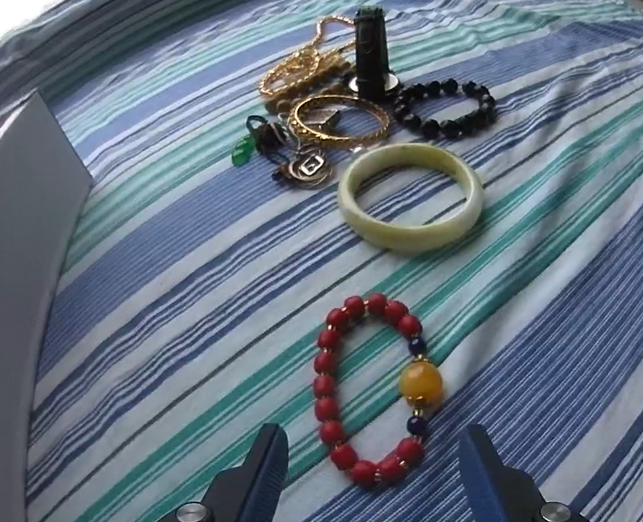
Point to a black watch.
(372,53)
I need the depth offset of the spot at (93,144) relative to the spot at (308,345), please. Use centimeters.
17
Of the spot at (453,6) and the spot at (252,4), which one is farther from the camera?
spot at (252,4)
